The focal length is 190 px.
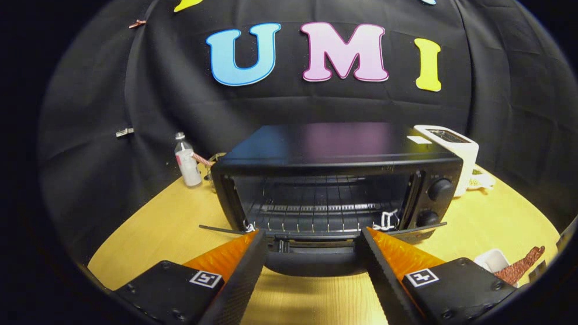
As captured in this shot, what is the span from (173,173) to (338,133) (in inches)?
34.85

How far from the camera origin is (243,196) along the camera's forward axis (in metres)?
0.273

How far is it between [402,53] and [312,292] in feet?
3.210

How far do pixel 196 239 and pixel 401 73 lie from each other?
3.201ft

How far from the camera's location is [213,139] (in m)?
0.805

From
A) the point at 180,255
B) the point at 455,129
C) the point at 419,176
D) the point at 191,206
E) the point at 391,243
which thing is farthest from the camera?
the point at 455,129

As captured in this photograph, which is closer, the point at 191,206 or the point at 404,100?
the point at 191,206

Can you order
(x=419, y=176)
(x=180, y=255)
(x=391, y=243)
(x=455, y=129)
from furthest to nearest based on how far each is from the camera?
(x=455, y=129), (x=180, y=255), (x=419, y=176), (x=391, y=243)

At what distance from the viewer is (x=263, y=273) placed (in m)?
0.254

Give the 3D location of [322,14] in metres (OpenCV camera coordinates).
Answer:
(0.114, -0.724, 0.567)

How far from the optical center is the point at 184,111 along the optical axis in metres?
0.744

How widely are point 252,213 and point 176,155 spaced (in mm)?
381

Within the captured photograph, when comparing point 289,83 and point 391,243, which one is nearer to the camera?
point 391,243

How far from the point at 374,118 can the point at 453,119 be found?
1.609ft

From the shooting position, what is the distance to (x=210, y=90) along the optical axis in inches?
28.51

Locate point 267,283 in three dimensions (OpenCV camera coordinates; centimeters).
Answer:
(-4.0, 21.0, 23.4)

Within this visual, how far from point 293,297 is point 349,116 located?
0.732 metres

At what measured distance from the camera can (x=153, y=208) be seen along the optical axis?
45.7 cm

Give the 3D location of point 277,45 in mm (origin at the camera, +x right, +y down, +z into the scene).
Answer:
(-64, -542, 645)

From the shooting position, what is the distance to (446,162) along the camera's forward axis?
18.1 centimetres

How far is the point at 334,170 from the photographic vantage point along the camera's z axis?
205 millimetres

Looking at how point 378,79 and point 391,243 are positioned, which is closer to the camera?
point 391,243

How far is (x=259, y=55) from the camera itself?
662 mm
